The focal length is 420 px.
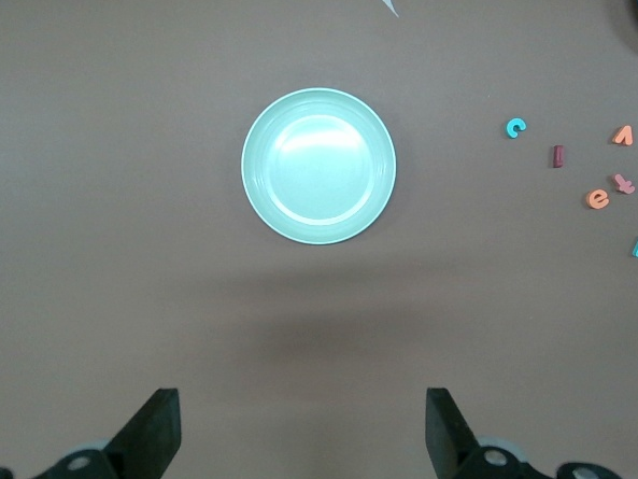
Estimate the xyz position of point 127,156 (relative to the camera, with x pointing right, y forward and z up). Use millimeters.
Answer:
(-256, 563, 111)

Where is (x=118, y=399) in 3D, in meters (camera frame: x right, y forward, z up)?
(-0.295, 0.618, -0.236)

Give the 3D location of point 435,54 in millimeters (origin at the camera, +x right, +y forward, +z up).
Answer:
(150, 530, 238)

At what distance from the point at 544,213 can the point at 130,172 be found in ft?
1.850

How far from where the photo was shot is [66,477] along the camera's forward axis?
10.0cm

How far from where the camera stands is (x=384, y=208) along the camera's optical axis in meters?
0.563

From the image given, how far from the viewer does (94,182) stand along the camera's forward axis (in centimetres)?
57.0

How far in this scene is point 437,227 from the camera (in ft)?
1.851

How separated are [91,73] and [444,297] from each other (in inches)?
22.01

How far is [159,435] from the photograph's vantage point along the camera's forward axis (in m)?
0.134

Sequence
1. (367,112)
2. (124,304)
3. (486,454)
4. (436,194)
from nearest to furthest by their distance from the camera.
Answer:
(486,454)
(367,112)
(436,194)
(124,304)

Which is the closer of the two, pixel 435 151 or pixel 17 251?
pixel 435 151

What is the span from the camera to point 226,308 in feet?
1.938

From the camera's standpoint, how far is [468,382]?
596mm

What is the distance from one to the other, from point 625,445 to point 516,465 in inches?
27.40

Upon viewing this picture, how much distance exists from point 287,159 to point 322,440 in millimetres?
412

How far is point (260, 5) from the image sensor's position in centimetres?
52.8

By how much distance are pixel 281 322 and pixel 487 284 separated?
294 mm

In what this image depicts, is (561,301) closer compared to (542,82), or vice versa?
(542,82)

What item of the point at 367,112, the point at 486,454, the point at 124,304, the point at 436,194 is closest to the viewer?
the point at 486,454

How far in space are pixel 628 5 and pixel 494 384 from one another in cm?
53.1

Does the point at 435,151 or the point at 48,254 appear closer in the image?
the point at 435,151

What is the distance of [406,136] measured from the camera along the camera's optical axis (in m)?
0.547
